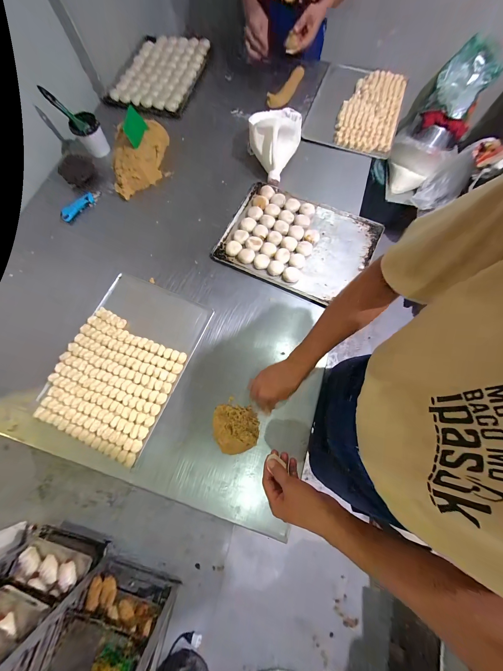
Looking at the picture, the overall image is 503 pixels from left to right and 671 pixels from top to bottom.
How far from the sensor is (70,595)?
1.022 metres

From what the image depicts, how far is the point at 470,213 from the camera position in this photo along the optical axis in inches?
9.34

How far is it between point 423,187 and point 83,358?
1873 mm

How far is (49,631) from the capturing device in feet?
2.880

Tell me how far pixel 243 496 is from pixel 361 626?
132.7 centimetres

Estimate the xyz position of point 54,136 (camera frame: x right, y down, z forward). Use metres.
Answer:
(-0.813, -0.824, 0.944)

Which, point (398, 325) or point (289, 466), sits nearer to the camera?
point (289, 466)

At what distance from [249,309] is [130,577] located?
5.095 ft

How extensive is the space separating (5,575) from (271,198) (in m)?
2.047

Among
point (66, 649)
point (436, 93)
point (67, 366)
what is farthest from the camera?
point (436, 93)

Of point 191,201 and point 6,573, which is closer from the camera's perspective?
point 191,201

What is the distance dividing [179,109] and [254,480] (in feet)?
4.687

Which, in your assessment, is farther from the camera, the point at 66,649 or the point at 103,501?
the point at 103,501

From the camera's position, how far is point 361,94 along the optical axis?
913mm

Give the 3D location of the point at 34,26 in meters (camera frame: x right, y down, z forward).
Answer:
(-0.793, -1.131, 0.837)

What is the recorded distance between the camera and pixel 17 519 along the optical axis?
4.489 ft

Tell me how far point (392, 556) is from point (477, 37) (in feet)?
6.732

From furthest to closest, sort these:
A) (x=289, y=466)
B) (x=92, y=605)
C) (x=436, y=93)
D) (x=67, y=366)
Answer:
(x=436, y=93), (x=92, y=605), (x=67, y=366), (x=289, y=466)

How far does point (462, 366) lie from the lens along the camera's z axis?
24.9cm

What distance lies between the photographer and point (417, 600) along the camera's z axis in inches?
11.19

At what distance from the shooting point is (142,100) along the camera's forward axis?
3.320 feet

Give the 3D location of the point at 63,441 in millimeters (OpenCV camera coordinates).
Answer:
(-516, 290, 627)

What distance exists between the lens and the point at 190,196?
941 mm
